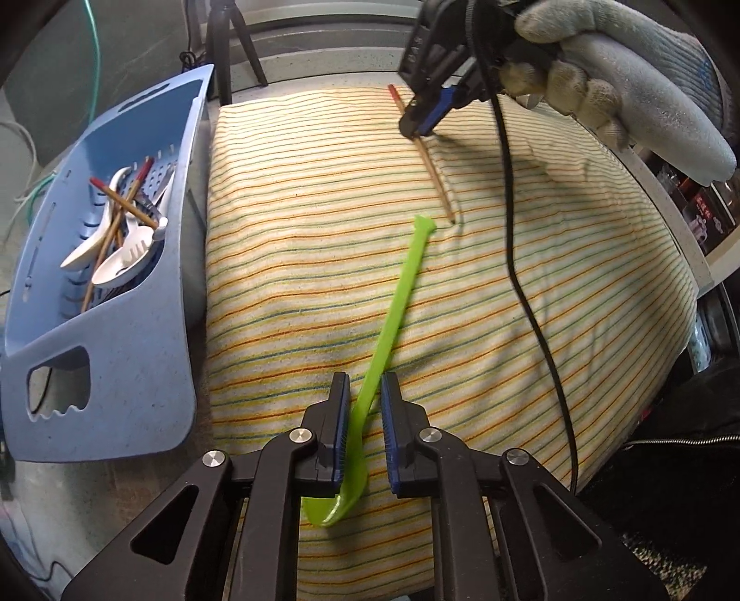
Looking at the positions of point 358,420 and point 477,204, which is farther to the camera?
point 477,204

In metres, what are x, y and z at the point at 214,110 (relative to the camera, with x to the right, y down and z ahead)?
(-0.212, -0.279, 0.289)

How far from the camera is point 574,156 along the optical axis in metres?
0.240

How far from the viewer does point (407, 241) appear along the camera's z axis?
0.536 feet

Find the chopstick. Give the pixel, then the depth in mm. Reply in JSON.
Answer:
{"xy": [434, 174], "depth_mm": 192}

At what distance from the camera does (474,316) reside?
0.468 feet

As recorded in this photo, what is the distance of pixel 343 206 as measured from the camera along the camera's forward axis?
0.559ft

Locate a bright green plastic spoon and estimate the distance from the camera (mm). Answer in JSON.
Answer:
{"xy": [393, 305], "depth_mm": 142}

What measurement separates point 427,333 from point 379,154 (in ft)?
0.475

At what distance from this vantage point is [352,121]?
216mm

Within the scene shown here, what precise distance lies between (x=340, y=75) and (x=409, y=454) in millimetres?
501

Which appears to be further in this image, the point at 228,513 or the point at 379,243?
the point at 379,243

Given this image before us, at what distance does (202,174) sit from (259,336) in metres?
0.139

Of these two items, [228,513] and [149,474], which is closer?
[228,513]

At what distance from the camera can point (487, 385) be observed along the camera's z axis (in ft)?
0.417

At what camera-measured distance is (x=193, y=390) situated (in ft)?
0.255

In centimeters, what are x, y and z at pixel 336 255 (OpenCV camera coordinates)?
(-1.6, -2.9, 15.4)

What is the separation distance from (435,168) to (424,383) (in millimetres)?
159

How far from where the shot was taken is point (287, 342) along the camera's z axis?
12.8cm
